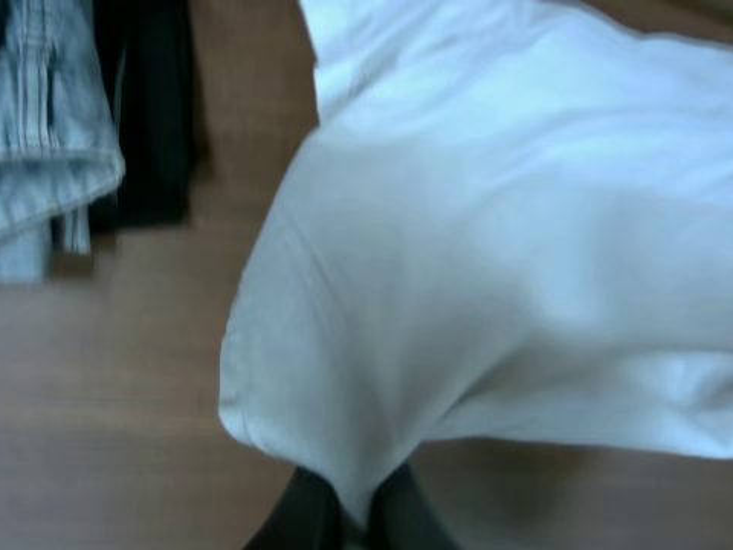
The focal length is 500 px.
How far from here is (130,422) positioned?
29.7 cm

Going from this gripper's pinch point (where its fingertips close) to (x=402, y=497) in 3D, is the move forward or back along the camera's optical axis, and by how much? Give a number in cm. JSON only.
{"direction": "back", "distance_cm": 2.9}

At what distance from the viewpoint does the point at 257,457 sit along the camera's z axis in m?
0.319

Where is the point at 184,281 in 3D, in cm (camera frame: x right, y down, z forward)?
(-11.4, 0.4, 30.7)

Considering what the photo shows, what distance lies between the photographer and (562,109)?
1.166ft

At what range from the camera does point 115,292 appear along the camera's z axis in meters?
0.295

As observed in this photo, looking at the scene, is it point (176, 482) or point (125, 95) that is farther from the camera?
point (176, 482)

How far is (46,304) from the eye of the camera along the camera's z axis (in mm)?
284

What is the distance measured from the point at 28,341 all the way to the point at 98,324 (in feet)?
0.125

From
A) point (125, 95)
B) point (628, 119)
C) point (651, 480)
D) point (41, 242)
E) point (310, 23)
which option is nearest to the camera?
point (41, 242)

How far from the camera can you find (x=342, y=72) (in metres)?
0.323

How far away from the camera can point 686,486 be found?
1.397ft

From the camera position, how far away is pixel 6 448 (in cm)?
27.8

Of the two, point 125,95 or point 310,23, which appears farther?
point 310,23

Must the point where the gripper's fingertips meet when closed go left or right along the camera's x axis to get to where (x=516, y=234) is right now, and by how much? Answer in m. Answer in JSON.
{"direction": "right", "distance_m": 0.104}

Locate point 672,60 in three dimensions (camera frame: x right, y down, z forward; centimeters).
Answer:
(23.6, -16.5, 38.1)

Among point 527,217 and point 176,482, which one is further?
point 527,217

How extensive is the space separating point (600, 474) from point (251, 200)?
0.346 meters

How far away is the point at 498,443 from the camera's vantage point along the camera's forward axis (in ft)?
1.217

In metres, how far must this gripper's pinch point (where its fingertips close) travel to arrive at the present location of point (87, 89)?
0.223

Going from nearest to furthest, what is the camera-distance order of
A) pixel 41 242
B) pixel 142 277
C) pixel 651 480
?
pixel 41 242 → pixel 142 277 → pixel 651 480

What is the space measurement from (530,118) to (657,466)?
0.308 meters

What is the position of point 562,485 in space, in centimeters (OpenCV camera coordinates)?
(15.4, 16.5, 38.8)

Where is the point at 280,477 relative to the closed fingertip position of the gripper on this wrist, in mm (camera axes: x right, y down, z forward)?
(-54, 99, 228)

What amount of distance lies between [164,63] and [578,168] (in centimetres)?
28.3

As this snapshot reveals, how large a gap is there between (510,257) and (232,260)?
0.601 feet

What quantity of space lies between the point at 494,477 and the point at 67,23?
38.5 cm
